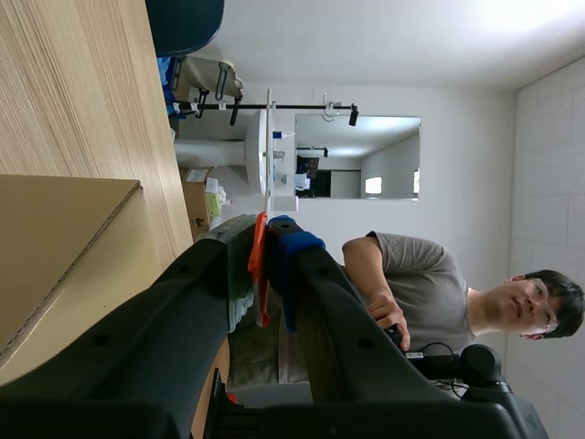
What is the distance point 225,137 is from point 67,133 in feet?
7.020

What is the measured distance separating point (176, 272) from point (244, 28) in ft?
6.028

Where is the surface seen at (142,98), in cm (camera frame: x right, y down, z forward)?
(-17.6, -13.4, 40.0)

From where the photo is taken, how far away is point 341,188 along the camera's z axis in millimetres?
2669

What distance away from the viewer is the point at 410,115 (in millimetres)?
2397

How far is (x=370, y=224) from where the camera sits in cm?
247.9

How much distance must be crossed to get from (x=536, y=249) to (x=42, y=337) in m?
2.570

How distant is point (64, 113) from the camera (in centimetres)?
26.3

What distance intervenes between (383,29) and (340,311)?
1872 mm

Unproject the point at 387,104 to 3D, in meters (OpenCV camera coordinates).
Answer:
(0.600, -0.758, 2.398)

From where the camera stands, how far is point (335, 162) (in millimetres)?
2681

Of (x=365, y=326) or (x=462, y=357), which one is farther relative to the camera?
(x=462, y=357)

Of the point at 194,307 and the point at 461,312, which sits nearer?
the point at 194,307

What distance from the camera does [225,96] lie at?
223.8 cm

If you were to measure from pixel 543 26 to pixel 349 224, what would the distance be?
4.860 feet

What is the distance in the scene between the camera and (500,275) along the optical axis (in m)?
2.438

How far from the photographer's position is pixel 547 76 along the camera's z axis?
2.077m

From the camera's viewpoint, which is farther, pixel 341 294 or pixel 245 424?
pixel 245 424

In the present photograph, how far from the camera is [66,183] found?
152 mm

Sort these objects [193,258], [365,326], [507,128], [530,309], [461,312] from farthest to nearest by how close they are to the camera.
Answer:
1. [507,128]
2. [461,312]
3. [530,309]
4. [193,258]
5. [365,326]

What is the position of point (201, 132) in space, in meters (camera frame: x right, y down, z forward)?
(-0.628, -0.555, 2.324)

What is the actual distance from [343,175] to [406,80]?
783mm

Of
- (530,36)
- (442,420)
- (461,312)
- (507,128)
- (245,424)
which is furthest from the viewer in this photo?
(507,128)
